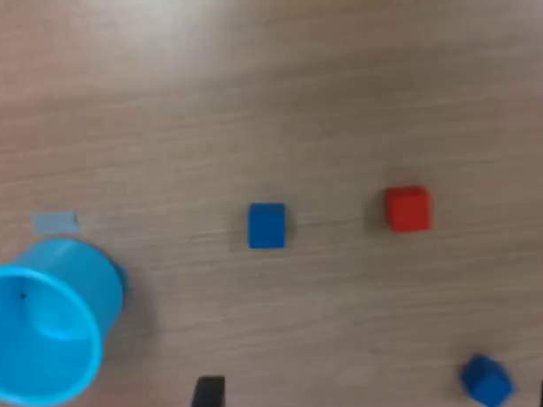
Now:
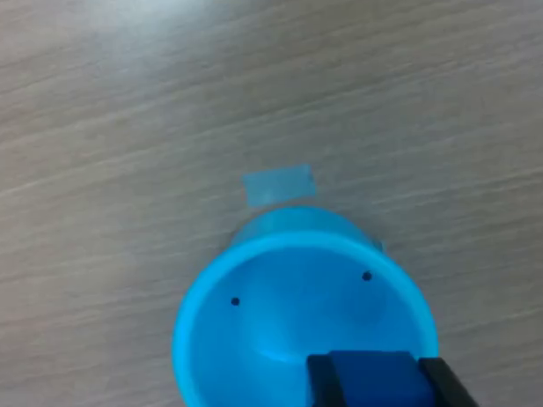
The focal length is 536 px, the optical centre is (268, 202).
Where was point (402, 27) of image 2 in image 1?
[134, 134]
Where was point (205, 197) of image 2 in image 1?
[7, 225]
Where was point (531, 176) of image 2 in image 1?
[218, 234]
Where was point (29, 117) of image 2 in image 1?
out of view
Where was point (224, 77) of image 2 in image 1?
[19, 151]
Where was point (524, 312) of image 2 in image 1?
[216, 318]
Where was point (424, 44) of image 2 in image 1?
[148, 146]
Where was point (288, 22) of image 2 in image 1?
[60, 122]
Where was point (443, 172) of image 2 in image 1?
[163, 225]
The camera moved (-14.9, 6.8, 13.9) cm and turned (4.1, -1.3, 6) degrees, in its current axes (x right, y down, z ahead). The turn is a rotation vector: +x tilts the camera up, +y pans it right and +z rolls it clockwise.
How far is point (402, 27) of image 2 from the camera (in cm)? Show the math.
In image 1: (134, 134)
Lens distortion: small
With the camera's turn undone = (134, 134) rotated by (-4.1, 1.3, -6) degrees = (143, 186)
Parallax in x = 143 − 402 = -259 px
Pixels from centre = 143 − 268 = -125 px
Depth = (focal length × move right − pixels from centre × move ahead) ÷ parallax = (536 × (-14.9) − (-125) × 13.9) ÷ (-259) = (-7986.4 − (-1737.5)) ÷ (-259) = -6248.9 ÷ (-259) = 24.1 cm
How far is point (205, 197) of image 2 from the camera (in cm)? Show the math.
In image 1: (7, 225)
Lens distortion: small
With the camera's turn undone = (7, 225) rotated by (-4.1, 1.3, -6) degrees = (26, 290)
Parallax in x = 26 − 205 = -179 px
Pixels from centre = 26 − 268 = -242 px
Depth = (focal length × move right − pixels from centre × move ahead) ÷ parallax = (536 × (-14.9) − (-242) × 13.9) ÷ (-179) = (-7986.4 − (-3363.8)) ÷ (-179) = -4622.6 ÷ (-179) = 25.8 cm
